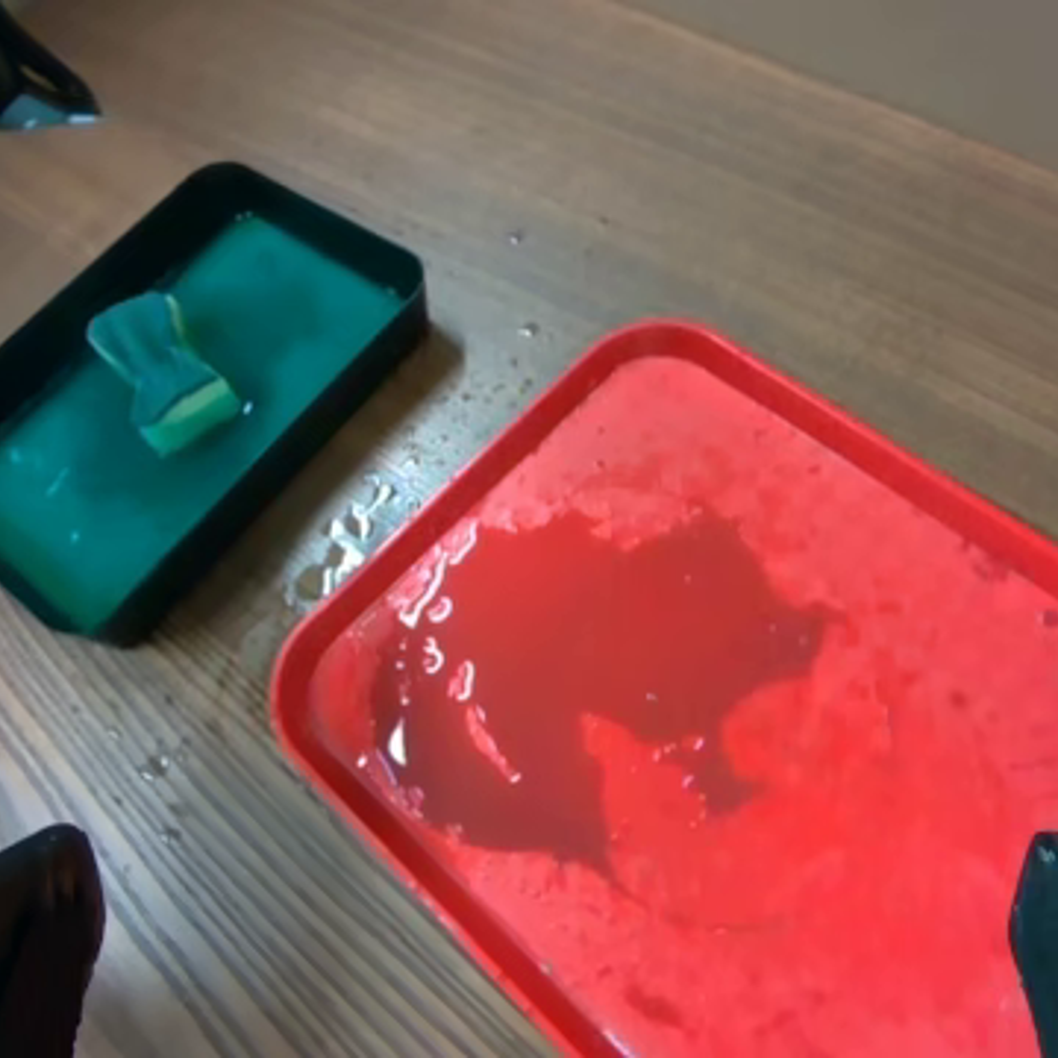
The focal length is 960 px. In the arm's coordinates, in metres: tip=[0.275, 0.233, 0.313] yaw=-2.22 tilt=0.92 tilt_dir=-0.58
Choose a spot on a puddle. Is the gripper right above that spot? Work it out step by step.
Puddle: at (595, 665)
Going straight down, the gripper lands at: (634, 989)
Error right in the picture ≈ -0.014 m
Error up in the picture ≈ 0.135 m
Picture right, in the arm's axes = (cos(yaw), sin(yaw)) = (cos(-2.22), sin(-2.22)) = (-0.605, -0.797)
Picture up, in the arm's axes = (-sin(yaw), cos(yaw)) = (0.797, -0.605)
Move = error right · picture right + error up · picture up = -0.014 · (-0.605, -0.797) + 0.135 · (0.797, -0.605) = (0.116, -0.071) m
New position = tip + move = (0.275, 0.233) + (0.116, -0.071) = (0.391, 0.162) m
Length of the move = √(0.116² + (-0.071)²) = 0.136 m
Lined up (within 0.02 m)? 0.136 ≥ 0.02, so no
